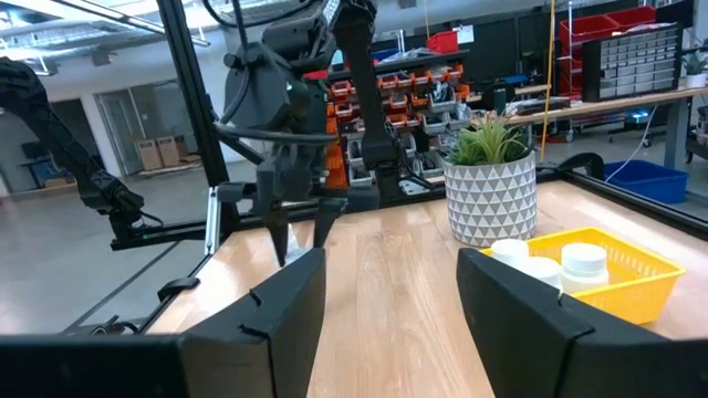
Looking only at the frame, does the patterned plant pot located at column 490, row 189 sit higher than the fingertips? Yes.
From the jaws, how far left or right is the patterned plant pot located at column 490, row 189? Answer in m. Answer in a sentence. Lining my fingers up with the patterned plant pot located at column 490, row 189 takes a sideways move of 0.174 m to the right.
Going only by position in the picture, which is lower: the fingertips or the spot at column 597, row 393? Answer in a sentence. The spot at column 597, row 393 is lower in the picture.
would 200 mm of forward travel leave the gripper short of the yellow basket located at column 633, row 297 no
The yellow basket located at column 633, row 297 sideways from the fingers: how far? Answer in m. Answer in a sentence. The left/right displacement of the yellow basket located at column 633, row 297 relative to the tool tip is 0.231 m to the right.
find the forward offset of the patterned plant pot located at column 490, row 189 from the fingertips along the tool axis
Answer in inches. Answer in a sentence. Projected onto the approach axis, the distance from the fingertips to the patterned plant pot located at column 490, row 189 comes to 14.8 in.
